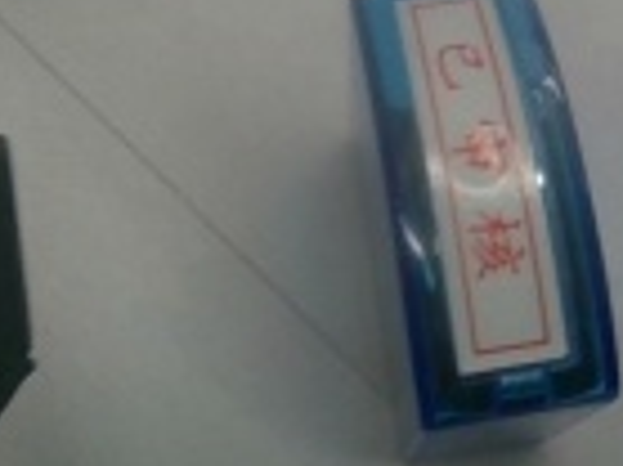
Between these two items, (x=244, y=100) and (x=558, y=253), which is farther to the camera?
(x=244, y=100)

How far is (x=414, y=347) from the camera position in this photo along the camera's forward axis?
93 millimetres

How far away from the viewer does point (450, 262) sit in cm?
9.1

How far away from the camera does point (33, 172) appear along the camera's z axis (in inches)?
6.15

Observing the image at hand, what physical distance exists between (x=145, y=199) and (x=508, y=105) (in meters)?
0.08

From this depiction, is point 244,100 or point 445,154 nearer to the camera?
point 445,154

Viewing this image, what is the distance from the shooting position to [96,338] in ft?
0.49

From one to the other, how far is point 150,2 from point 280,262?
0.163 ft

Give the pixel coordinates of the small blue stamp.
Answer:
[477, 203]

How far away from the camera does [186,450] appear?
0.473ft

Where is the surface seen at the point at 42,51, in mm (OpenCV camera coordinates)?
(-44, -30, 161)

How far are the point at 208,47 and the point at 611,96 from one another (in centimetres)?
6.6

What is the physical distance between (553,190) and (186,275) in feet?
0.24

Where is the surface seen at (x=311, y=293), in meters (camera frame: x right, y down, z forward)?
(0.000, 0.009, 0.148)

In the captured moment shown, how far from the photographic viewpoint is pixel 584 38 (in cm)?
15.4

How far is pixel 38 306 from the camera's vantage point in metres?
0.15

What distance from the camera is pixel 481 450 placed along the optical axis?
140mm
